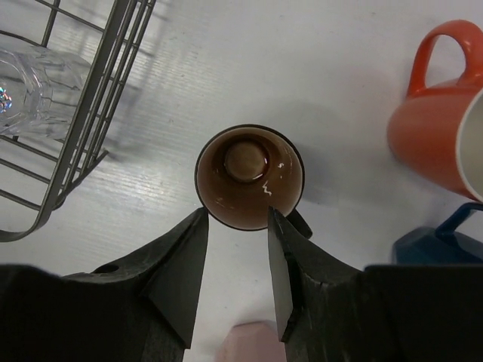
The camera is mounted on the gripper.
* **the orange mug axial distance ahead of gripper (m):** 0.060
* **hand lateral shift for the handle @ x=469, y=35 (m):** right 0.129
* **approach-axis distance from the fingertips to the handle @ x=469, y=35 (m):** 0.088
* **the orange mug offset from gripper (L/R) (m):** right 0.121
